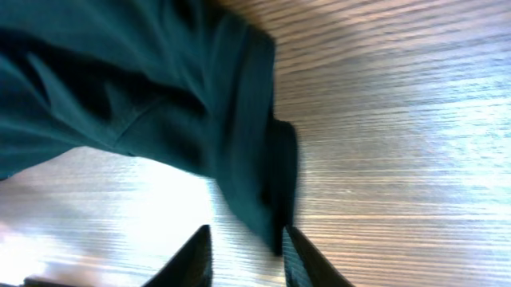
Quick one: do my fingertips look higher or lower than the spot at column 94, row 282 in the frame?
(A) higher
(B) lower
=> (A)
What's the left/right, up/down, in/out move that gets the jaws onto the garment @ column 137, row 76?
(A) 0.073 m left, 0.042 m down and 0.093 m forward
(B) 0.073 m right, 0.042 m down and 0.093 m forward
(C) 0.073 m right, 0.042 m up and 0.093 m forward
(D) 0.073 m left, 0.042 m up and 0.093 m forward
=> (D)
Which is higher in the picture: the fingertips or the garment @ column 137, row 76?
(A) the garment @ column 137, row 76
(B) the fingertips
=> (A)
